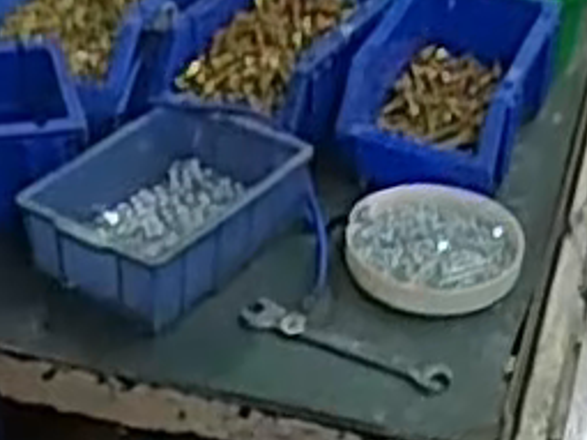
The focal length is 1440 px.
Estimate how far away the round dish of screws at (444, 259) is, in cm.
85.8
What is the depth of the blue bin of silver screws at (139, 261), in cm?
84.6
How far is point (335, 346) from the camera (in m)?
0.79
